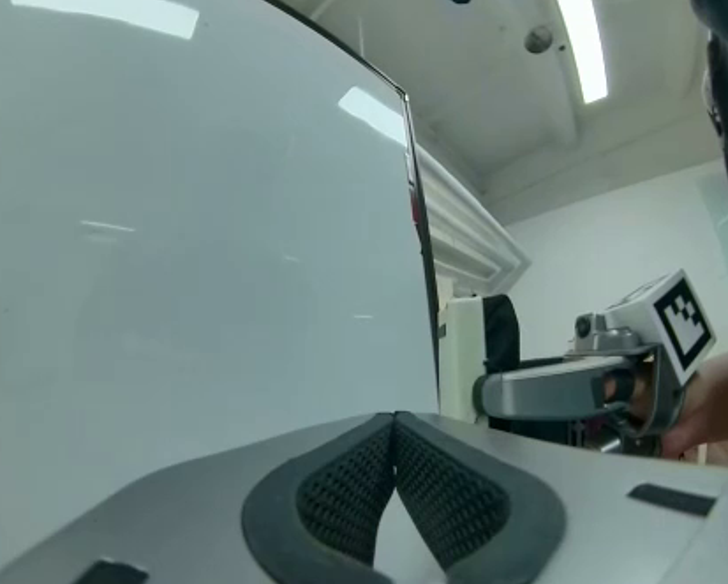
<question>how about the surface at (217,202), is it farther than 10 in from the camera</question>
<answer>No</answer>
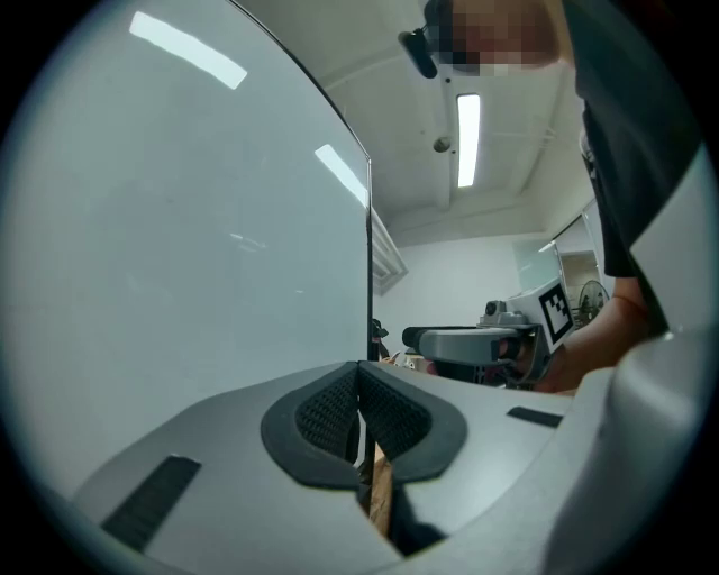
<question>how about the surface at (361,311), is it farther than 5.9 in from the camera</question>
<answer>Yes</answer>
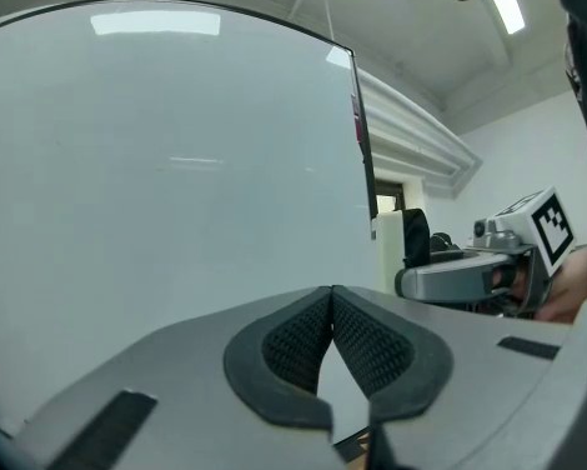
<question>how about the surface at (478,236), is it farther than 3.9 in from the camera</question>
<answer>Yes</answer>
